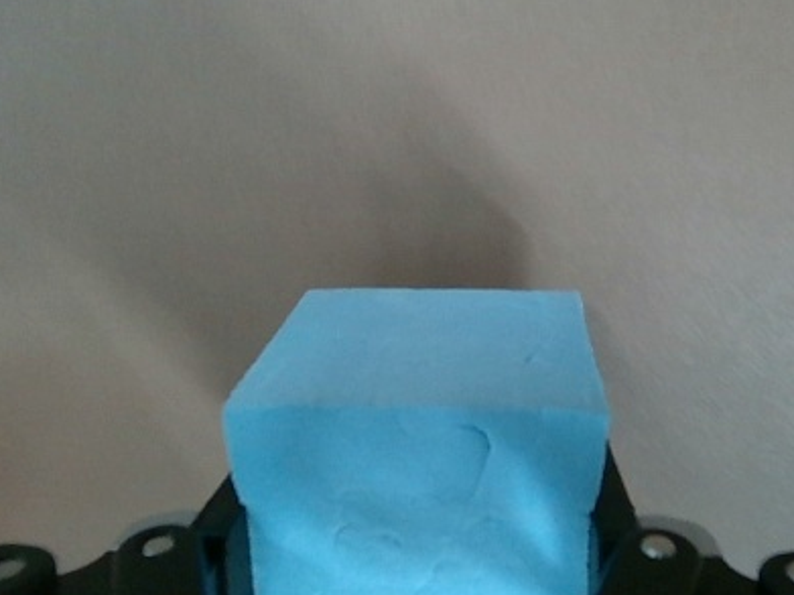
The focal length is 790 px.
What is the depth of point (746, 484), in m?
0.210
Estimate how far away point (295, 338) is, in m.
0.145
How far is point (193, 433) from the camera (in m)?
0.207
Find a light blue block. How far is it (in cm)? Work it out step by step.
Position in the image: (417, 433)
Edge pixels: (236, 485), (598, 485)
Apparent span = 598 - 236 = 362 px
Real span ≈ 5.7 cm
Depth = focal length × real span / apparent span = 790 × 5.7 / 362 = 12.4 cm
